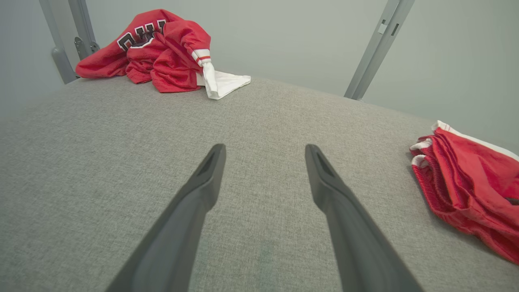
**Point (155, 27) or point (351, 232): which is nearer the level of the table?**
point (155, 27)

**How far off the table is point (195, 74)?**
about 0.019 metres

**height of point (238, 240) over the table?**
about 0.000 metres

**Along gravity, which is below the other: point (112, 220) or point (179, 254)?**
point (112, 220)

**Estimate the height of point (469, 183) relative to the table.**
about 0.042 metres

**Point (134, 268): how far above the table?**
about 0.098 metres

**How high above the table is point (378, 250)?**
about 0.108 metres

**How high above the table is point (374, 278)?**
about 0.108 metres

